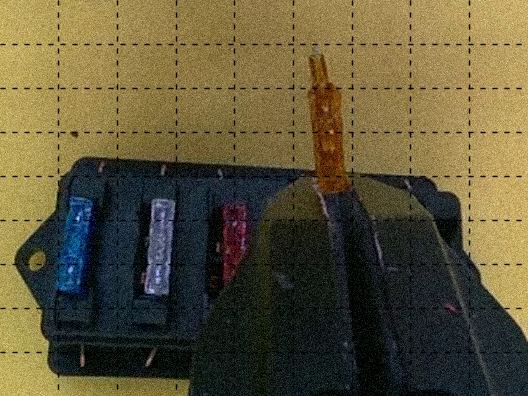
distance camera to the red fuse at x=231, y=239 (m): 0.14
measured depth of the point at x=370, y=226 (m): 0.08
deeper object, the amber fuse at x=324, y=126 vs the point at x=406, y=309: amber fuse at x=324, y=126
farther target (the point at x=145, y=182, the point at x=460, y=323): point at x=145, y=182
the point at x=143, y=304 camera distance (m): 0.14
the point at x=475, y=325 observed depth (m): 0.07
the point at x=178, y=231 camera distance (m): 0.14
